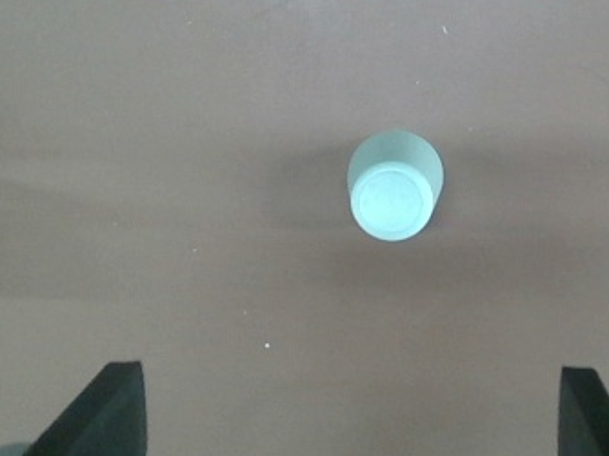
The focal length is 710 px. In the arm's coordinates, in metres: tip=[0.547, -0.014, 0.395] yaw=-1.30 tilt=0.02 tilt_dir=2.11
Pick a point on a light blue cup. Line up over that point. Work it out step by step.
Light blue cup: pixel (395, 166)
Going straight down, the gripper lands at: (395, 157)
Offset right in the image ~ 0.001 m
Offset up in the image ~ -0.004 m
Image right, in the arm's axes = (cos(yaw), sin(yaw)) = (cos(-1.30), sin(-1.30)) = (0.267, -0.964)
Image up, in the arm's axes = (-sin(yaw), cos(yaw)) = (0.964, 0.267)
Move = offset right * image right + offset up * image up = 0.001 * (0.267, -0.964) + (-0.004) * (0.964, 0.267) = (-0.004, -0.002) m
New position = tip + move = (0.547, -0.014) + (-0.004, -0.002) = (0.543, -0.016) m
Distance to move = sqrt((-0.004)**2 + (-0.002)**2) = 0.004 m
Already lined up (within 0.02 m)? 0.004 < 0.02, so yes
